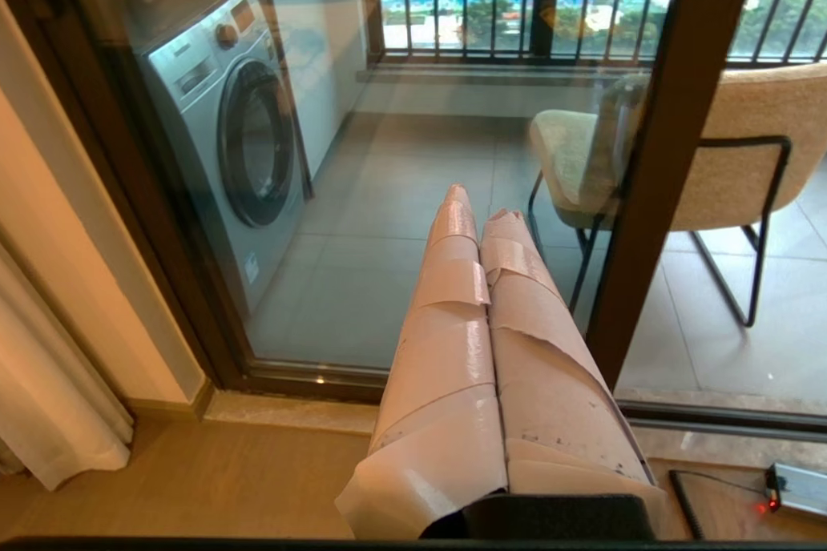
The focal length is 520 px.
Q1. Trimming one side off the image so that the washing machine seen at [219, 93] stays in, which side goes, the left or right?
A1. Right.

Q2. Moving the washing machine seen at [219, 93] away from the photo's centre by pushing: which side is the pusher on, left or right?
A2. Right.

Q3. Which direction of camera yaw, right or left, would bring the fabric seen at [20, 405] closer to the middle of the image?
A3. Left.

